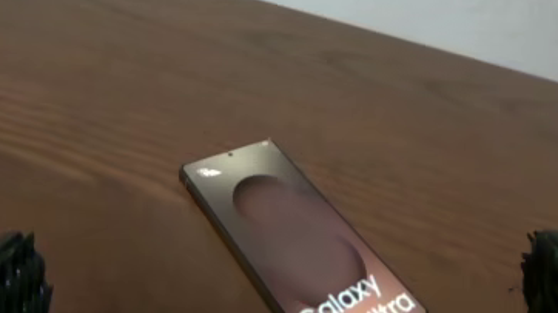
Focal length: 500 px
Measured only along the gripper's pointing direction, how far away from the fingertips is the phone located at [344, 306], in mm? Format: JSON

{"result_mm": 121}

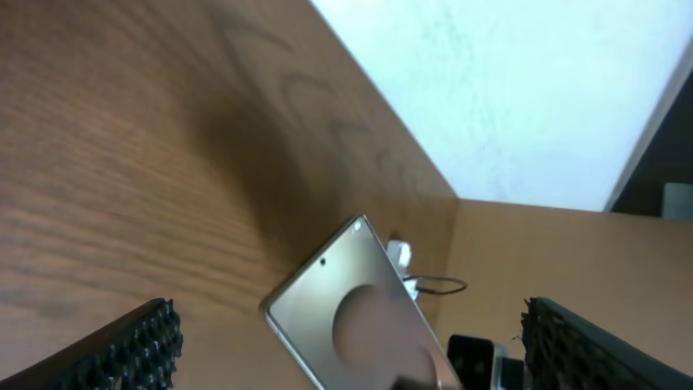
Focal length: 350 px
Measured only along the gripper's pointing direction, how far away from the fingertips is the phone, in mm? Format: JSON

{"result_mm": 61}

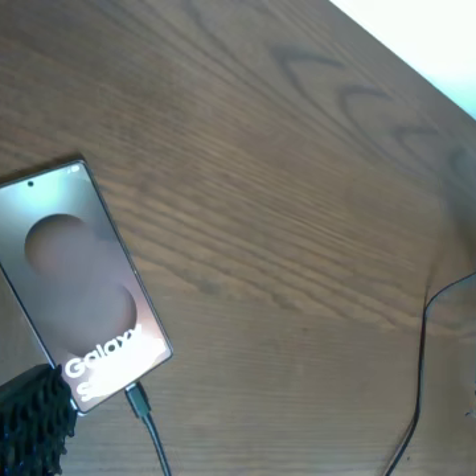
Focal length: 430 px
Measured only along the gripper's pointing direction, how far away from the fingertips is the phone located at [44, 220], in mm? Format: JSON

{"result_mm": 191}

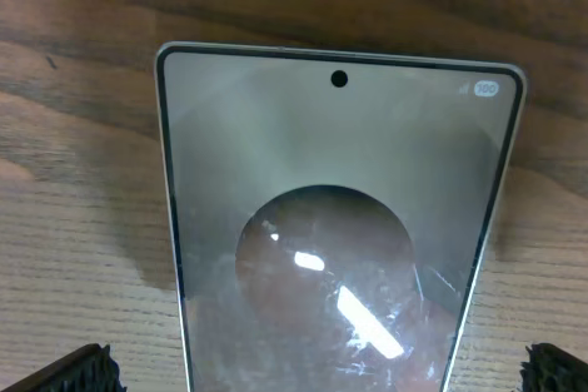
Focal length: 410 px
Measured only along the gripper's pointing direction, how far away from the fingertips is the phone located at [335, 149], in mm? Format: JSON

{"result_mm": 22}

